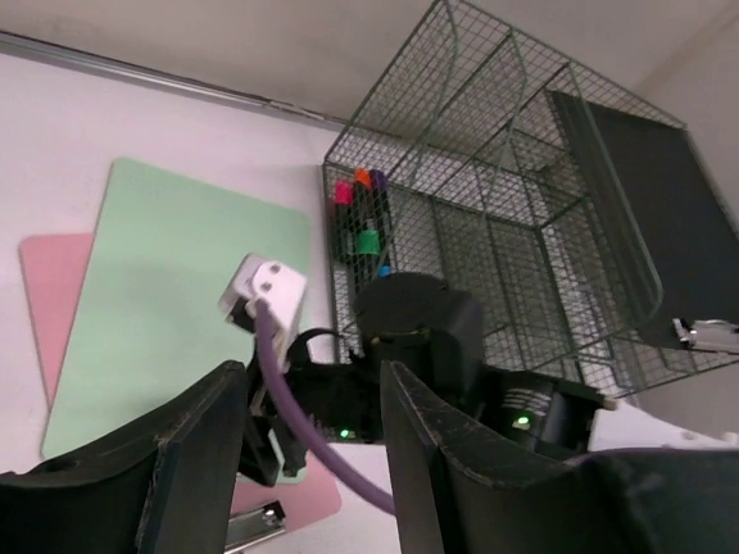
If the gripper and the metal clip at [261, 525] were listed in the camera's left-to-right order, would the metal clip come first?
Yes

The pink clipboard at [53, 259] would linger in the frame longest under a pan in which direction, left or right?
Left

Suppose the metal clip stays put and the gripper edges right from the camera's view. Does the gap between them shrink?
No

